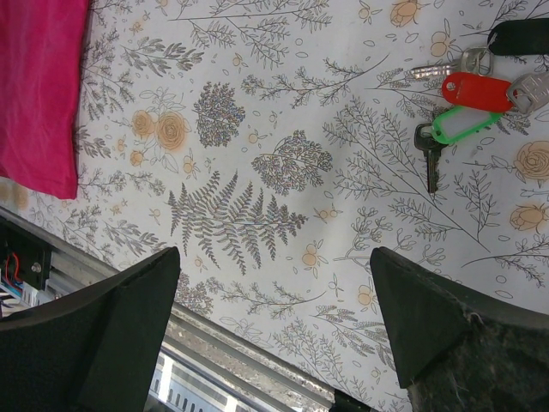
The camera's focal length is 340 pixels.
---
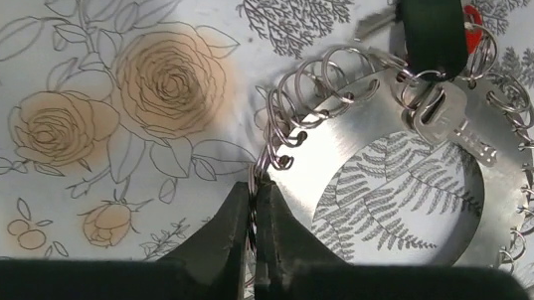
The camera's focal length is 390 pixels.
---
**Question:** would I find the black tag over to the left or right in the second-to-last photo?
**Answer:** Right.

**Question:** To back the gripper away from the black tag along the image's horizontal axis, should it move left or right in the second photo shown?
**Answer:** Left.

